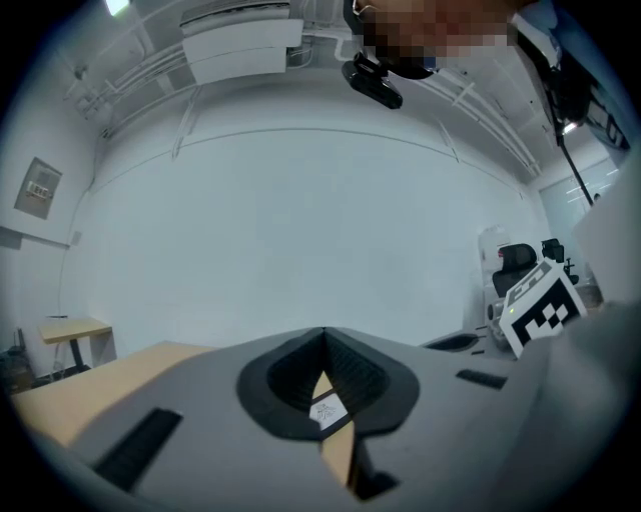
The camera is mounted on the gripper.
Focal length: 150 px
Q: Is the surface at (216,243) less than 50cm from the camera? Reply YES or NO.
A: NO.
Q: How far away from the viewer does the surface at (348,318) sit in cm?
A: 70.1cm.
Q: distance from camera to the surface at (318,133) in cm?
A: 81.0cm.
